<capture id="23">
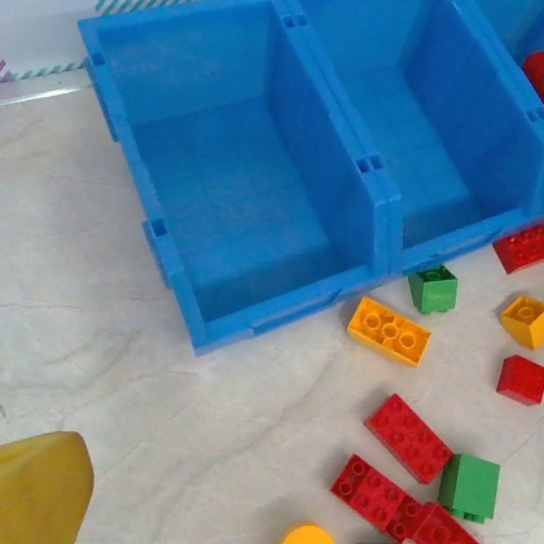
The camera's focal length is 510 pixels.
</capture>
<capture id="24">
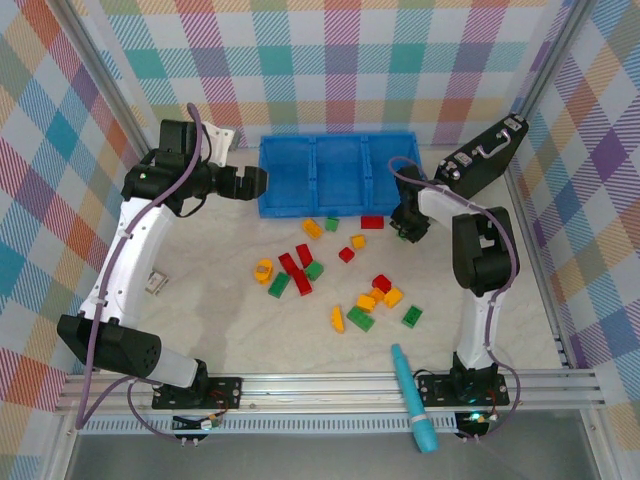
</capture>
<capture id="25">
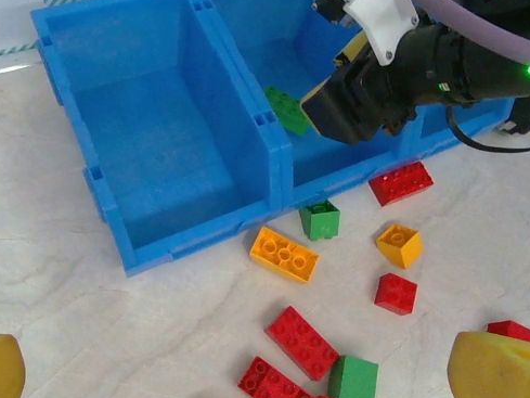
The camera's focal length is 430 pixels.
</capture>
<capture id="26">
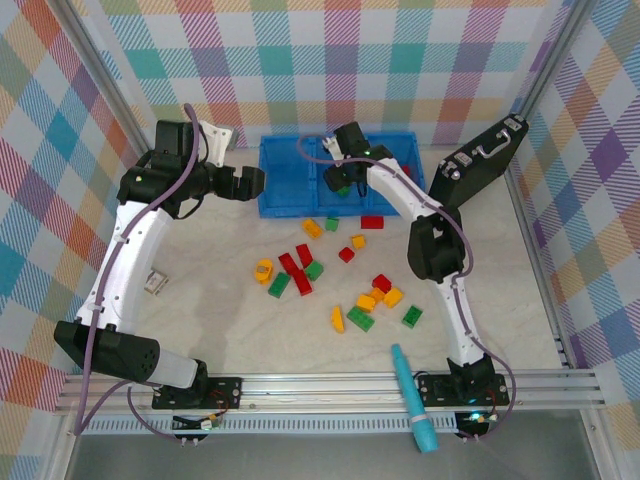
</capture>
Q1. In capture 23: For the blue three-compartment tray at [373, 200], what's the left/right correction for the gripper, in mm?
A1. Centering the tool tip on the blue three-compartment tray at [373, 200] calls for a sideways translation of 23 millimetres right.

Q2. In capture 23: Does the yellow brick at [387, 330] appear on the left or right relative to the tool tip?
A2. To line up with the yellow brick at [387, 330], the gripper must shift right.

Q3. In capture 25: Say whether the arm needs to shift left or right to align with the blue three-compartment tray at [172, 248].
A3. To reach the blue three-compartment tray at [172, 248], the hand has to go left.

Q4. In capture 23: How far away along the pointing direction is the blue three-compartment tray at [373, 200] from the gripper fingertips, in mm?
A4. The forward offset of the blue three-compartment tray at [373, 200] from the gripper's fingertips along the approach axis is 262 millimetres.

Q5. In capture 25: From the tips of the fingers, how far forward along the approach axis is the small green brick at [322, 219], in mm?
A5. In the gripper's forward direction, the gap from the tips to the small green brick at [322, 219] measures 310 millimetres.

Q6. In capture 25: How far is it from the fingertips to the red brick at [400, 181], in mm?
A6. The red brick at [400, 181] sits 429 millimetres from the gripper's fingertips.

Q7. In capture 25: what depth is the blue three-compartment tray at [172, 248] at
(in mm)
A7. The camera sees the blue three-compartment tray at [172, 248] at a depth of 369 millimetres.

